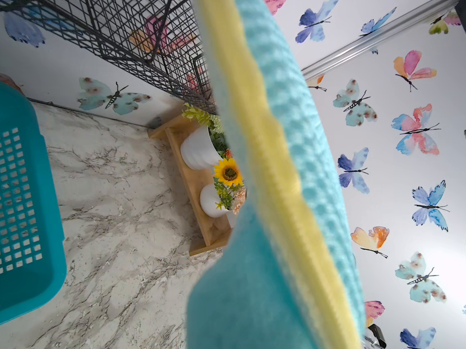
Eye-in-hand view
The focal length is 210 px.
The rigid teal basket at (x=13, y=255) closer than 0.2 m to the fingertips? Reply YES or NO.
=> NO
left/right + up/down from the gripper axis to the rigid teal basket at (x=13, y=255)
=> 0.307 m left, then 0.111 m down
